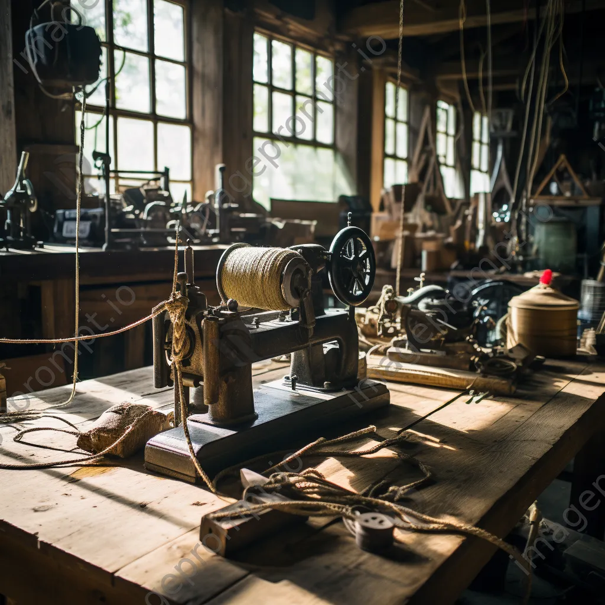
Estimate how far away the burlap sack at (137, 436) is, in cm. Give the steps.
Opposite edges: (76, 443), (173, 415)
True size: about 28.0 cm
Size in the image = sqrt((173 - 76)^2 + (443 - 415)^2) = 101 px
Focal length: about 650 px
Distance = focal length * true size / size in the image = 650 * 28.0 / 101 = 180.2 cm
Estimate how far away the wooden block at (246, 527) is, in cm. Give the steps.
Opposite edges: (199, 536), (288, 499)
True size: about 19.5 cm
Size in the image = sqrt((288 - 199)^2 + (536 - 499)^2) = 96 px
Distance = focal length * true size / size in the image = 650 * 19.5 / 96 = 132.0 cm
